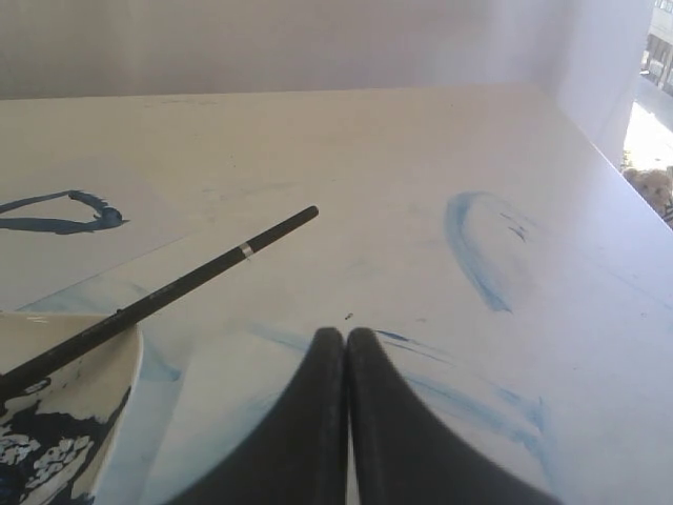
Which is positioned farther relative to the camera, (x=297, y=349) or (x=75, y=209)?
(x=75, y=209)

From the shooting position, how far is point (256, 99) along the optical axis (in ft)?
2.25

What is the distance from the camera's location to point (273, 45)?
2.404 feet

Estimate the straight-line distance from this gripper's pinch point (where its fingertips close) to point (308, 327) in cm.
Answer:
22.6

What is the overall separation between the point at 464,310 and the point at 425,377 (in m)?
0.07

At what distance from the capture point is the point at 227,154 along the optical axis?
0.56 m

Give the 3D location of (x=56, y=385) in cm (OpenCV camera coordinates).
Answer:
(-16.0, 8.9, 30.0)

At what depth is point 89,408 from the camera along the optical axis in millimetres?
284

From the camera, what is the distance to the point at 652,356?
320 millimetres

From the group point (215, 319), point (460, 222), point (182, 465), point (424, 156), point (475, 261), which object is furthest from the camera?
point (424, 156)

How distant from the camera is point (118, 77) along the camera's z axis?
0.76 m

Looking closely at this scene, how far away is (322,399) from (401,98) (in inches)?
24.90

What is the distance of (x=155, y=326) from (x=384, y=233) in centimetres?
19.2

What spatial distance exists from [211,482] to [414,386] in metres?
0.25

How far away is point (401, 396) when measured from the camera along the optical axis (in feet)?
0.29

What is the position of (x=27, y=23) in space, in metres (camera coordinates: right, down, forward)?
(-0.424, -0.284, 0.720)

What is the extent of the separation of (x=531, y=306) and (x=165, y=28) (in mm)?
616

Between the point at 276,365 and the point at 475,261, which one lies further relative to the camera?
the point at 475,261

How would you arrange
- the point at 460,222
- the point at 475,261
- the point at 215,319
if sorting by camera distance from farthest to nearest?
1. the point at 460,222
2. the point at 475,261
3. the point at 215,319

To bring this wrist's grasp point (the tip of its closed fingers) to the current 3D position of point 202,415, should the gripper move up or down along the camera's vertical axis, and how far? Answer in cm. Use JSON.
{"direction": "down", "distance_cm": 6.9}

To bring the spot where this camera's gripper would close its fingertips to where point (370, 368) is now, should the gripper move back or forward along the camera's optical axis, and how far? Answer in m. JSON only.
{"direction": "back", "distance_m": 0.023}

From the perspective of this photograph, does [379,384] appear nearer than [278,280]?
Yes

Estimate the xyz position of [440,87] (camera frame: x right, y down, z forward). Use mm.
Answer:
(142, -193, 709)

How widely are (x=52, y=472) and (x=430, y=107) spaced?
546 mm

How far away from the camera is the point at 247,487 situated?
0.209ft

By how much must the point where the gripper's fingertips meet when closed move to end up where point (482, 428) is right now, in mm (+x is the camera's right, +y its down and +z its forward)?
(77, 73, 161)

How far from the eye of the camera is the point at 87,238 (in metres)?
0.43
